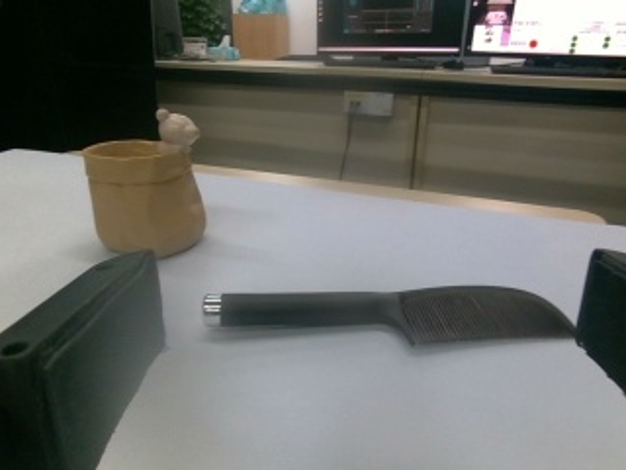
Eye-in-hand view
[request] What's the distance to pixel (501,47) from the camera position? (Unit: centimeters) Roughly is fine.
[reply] Depth: 158 cm.
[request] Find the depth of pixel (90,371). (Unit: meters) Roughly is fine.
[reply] Its depth is about 0.07 m.
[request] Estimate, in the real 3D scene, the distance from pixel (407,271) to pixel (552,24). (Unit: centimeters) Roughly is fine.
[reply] My estimate is 163 cm.
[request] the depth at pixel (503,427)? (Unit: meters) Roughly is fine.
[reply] Pixel (503,427) sits about 0.18 m away.
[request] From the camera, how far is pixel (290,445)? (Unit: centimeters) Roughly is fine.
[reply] About 18 cm from the camera.
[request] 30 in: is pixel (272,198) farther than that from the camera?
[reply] no
